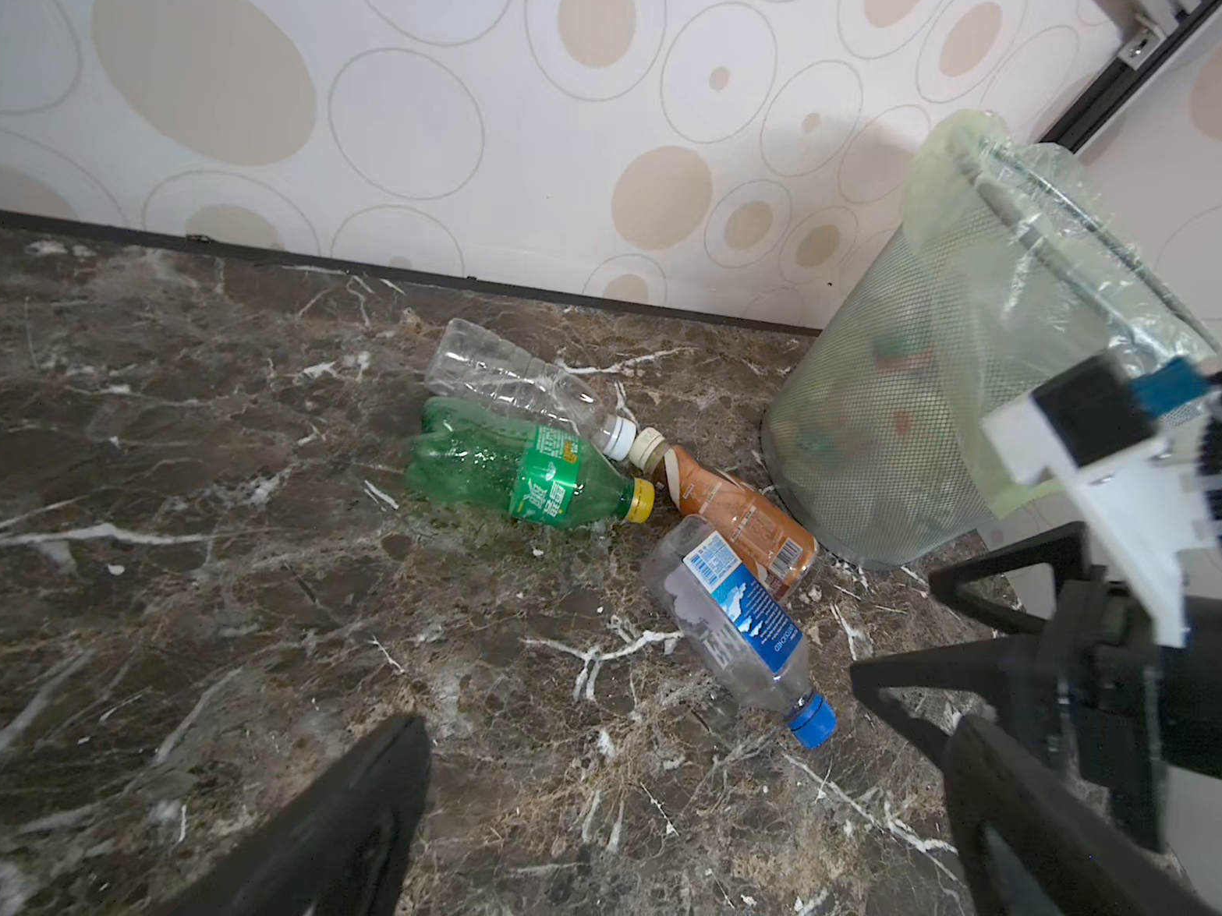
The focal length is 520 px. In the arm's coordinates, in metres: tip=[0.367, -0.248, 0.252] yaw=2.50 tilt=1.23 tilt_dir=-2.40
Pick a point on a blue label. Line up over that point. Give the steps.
Blue label: pixel (714, 563)
Spot straight below the gripper: (450, 870)
Error right in the image ≈ 0.120 m
Error up in the image ≈ 0.156 m
Image right, in the arm's axes = (cos(yaw), sin(yaw)) = (cos(2.50), sin(2.50)) = (-0.801, 0.598)
Image up, in the arm's axes = (-sin(yaw), cos(yaw)) = (-0.598, -0.801)
Move = error right × image right + error up × image up = 0.120 × (-0.801, 0.598) + 0.156 × (-0.598, -0.801) = (-0.189, -0.053) m
Goal = tip + move = (0.367, -0.248) + (-0.189, -0.053) = (0.178, -0.301) m
Length of the move = √((-0.189)² + (-0.053)²) = 0.196 m
Lined up before moving (within 0.02 m)? 0.196 ≥ 0.02, so no
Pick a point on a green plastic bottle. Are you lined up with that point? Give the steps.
Green plastic bottle: pixel (516, 465)
Spot straight below the gripper: (450, 870)
Error right in the image ≈ -0.020 m, after correcting for the viewing angle (in raw pixels, the point is right of the landing spot)
Error up in the image ≈ 0.187 m
Image right, in the arm's axes = (cos(yaw), sin(yaw)) = (cos(2.50), sin(2.50)) = (-0.801, 0.598)
Image up, in the arm's axes = (-sin(yaw), cos(yaw)) = (-0.598, -0.801)
Move = error right × image right + error up × image up = -0.020 × (-0.801, 0.598) + 0.187 × (-0.598, -0.801) = (-0.096, -0.162) m
Goal = tip + move = (0.367, -0.248) + (-0.096, -0.162) = (0.271, -0.410) m
Length of the move = √((-0.096)² + (-0.162)²) = 0.188 m
Lined up (within 0.02 m)? 0.188 ≥ 0.02, so no
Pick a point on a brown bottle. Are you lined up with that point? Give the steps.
Brown bottle: pixel (777, 547)
Spot straight below the gripper: (450, 870)
Error right in the image ≈ 0.172 m
Error up in the image ≈ 0.179 m
Image right, in the arm's axes = (cos(yaw), sin(yaw)) = (cos(2.50), sin(2.50)) = (-0.801, 0.598)
Image up, in the arm's axes = (-sin(yaw), cos(yaw)) = (-0.598, -0.801)
Move = error right × image right + error up × image up = 0.172 × (-0.801, 0.598) + 0.179 × (-0.598, -0.801) = (-0.245, -0.041) m
Goal = tip + move = (0.367, -0.248) + (-0.245, -0.041) = (0.122, -0.289) m
Length of the move = √((-0.245)² + (-0.041)²) = 0.248 m
Lined up (within 0.02 m)? 0.248 ≥ 0.02, so no
